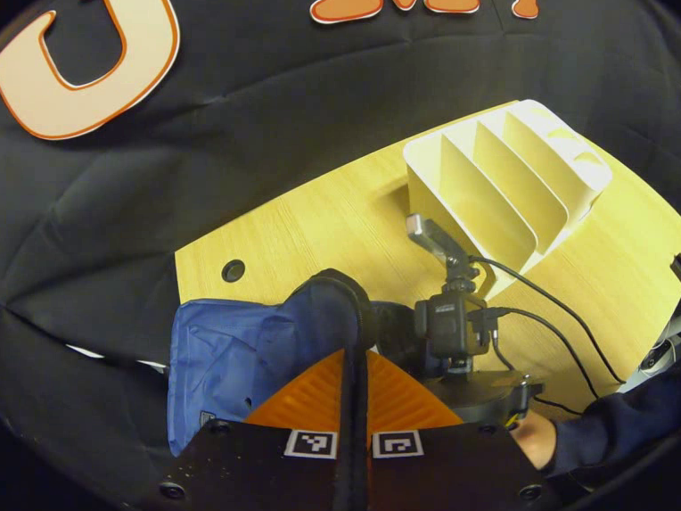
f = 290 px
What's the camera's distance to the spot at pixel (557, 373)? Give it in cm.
The spot at pixel (557, 373) is at a depth of 33.5 cm.
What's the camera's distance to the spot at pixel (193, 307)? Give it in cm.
The spot at pixel (193, 307) is at a depth of 40.6 cm.
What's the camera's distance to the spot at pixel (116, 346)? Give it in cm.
The spot at pixel (116, 346) is at a depth of 56.3 cm.
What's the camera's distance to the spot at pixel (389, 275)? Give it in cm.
The spot at pixel (389, 275) is at a depth of 50.6 cm.
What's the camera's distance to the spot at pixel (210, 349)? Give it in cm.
The spot at pixel (210, 349) is at a depth of 36.3 cm.
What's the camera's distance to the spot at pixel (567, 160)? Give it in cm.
The spot at pixel (567, 160) is at a depth of 34.1 cm.
